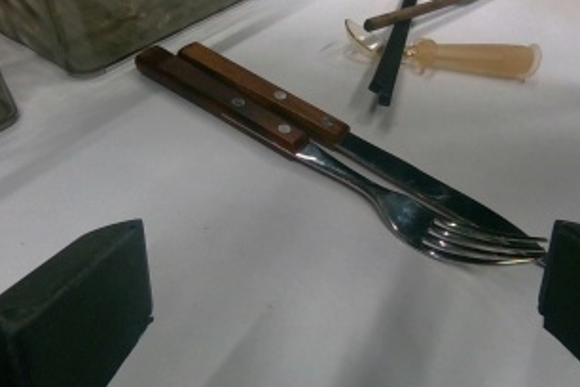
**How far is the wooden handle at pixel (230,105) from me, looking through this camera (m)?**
0.192 m from the camera.

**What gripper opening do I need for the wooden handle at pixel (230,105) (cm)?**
1.5 cm

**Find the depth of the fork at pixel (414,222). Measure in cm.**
Looks like 17.0 cm.

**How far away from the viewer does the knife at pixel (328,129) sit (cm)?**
Looks like 19.0 cm.

